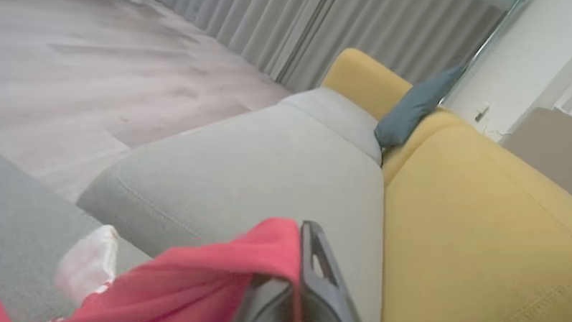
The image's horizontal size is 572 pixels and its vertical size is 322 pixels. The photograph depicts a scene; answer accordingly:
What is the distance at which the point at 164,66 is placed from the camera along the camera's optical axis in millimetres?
2239

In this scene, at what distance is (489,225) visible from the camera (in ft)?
1.883

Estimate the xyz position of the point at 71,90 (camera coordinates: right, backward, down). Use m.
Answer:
(-0.835, -1.420, -0.269)

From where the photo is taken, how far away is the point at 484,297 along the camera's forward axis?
0.456 m

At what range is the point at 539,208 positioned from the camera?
1.755ft

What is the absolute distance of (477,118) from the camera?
2061 millimetres

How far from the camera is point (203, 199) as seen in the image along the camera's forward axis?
1.984 ft

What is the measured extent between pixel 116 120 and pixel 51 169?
45.3cm

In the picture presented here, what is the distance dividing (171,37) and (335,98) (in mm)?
1481

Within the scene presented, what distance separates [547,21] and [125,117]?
7.445ft

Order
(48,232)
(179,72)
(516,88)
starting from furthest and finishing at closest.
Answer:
(179,72)
(516,88)
(48,232)

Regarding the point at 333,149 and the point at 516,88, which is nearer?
the point at 333,149

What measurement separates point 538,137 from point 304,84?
2578mm

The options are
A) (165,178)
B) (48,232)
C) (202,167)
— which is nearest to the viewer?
(48,232)

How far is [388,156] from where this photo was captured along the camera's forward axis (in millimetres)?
1787

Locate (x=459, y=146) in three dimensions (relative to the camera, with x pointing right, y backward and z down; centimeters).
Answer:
(52.5, -106.8, -4.1)

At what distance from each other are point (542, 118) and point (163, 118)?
1581mm

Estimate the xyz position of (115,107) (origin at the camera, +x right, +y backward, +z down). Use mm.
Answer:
(-694, -1486, -214)

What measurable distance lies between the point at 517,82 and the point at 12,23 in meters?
2.432

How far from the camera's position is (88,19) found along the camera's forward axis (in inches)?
88.65

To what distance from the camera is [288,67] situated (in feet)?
12.102

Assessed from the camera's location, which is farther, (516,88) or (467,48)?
(467,48)

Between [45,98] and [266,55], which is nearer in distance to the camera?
[45,98]
